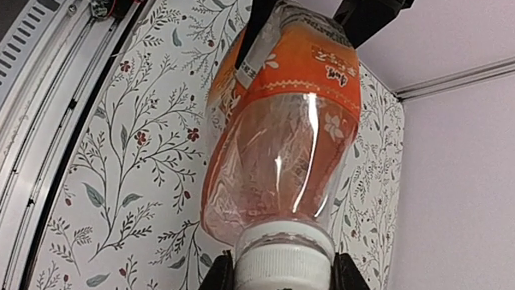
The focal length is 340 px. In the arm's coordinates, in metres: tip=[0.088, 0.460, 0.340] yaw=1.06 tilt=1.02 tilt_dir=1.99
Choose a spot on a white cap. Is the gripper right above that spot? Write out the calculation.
White cap: at (282, 276)
Going straight down, the gripper lands at: (76, 213)
Gap right in the picture: about -0.014 m (measured parallel to the ground, though from here the point appears right of the landing spot)
Gap up in the picture: about 0.002 m
Picture right, in the arm's axes = (cos(yaw), sin(yaw)) = (cos(1.06), sin(1.06)) = (0.489, 0.872)
Picture up, in the arm's axes = (-sin(yaw), cos(yaw)) = (-0.872, 0.489)
Move = gap right * picture right + gap up * picture up = -0.014 * (0.489, 0.872) + 0.002 * (-0.872, 0.489) = (-0.009, -0.011) m
Target = tip + move = (0.088, 0.460) + (-0.009, -0.011) = (0.079, 0.449) m
Length of the move = sqrt((-0.009)^2 + (-0.011)^2) = 0.014 m
Lined up (within 0.02 m)? 0.014 < 0.02, so yes
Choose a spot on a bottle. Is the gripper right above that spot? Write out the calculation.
Bottle: at (282, 112)
Going straight down, the gripper lands at: (76, 213)
Gap right in the picture: about 0.005 m
Gap up in the picture: about 0.051 m
Picture right, in the arm's axes = (cos(yaw), sin(yaw)) = (cos(1.06), sin(1.06)) = (0.489, 0.872)
Picture up, in the arm's axes = (-sin(yaw), cos(yaw)) = (-0.872, 0.489)
Move = gap right * picture right + gap up * picture up = 0.005 * (0.489, 0.872) + 0.051 * (-0.872, 0.489) = (-0.042, 0.029) m
Target = tip + move = (0.088, 0.460) + (-0.042, 0.029) = (0.046, 0.489) m
Length of the move = sqrt((-0.042)^2 + 0.029^2) = 0.051 m
Lined up (within 0.02 m)? 0.051 >= 0.02, so no
